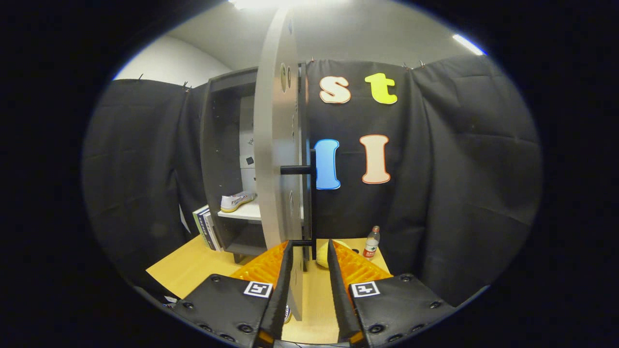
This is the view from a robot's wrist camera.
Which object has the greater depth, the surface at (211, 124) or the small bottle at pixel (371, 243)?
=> the small bottle at pixel (371, 243)
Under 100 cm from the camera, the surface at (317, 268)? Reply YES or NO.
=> YES
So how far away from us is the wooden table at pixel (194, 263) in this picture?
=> 51.6 cm
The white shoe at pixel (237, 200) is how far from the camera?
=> 58.7 cm
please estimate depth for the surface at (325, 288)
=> 47.9 cm
